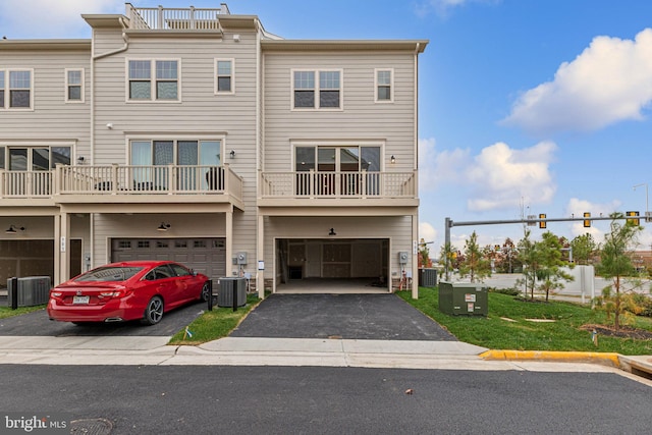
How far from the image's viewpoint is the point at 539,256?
40.6ft

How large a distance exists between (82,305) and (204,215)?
558cm

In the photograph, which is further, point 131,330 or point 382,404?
point 131,330

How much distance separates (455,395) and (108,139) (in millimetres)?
13417

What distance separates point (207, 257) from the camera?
40.0 ft

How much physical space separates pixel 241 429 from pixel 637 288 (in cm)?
921

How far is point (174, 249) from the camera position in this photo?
1220 cm

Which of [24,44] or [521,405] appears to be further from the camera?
[24,44]

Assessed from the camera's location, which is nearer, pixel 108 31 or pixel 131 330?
pixel 131 330

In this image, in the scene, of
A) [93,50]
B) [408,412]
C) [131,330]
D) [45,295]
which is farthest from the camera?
[93,50]

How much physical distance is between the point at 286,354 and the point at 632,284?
8.06 meters

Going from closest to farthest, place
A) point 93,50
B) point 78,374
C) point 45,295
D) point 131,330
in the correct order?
1. point 78,374
2. point 131,330
3. point 45,295
4. point 93,50

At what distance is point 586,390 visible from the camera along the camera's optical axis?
455 cm

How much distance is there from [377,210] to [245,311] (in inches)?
209

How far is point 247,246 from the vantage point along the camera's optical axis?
12055mm

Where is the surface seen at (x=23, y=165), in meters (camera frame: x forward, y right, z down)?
(12.48, -11.52, -1.98)

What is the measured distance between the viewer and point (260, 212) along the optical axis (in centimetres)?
1120

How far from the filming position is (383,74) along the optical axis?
1270 centimetres

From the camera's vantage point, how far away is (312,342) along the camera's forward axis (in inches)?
254

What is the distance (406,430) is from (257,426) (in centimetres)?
161

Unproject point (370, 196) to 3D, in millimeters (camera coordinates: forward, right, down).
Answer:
(10953, 1483, -716)

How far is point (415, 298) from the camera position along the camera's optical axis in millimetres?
10828

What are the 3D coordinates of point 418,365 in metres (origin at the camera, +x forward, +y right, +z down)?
(5.45, 1.53, 2.46)
